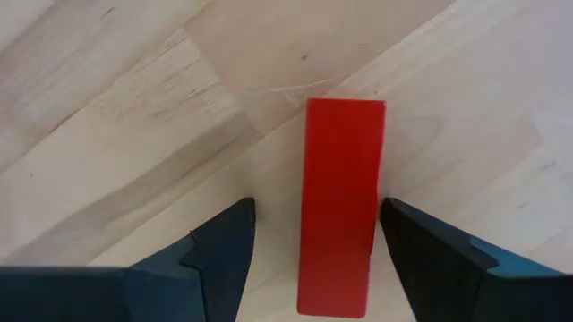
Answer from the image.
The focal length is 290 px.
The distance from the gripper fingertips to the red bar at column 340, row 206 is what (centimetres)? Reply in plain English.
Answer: Something like 1.8 cm.
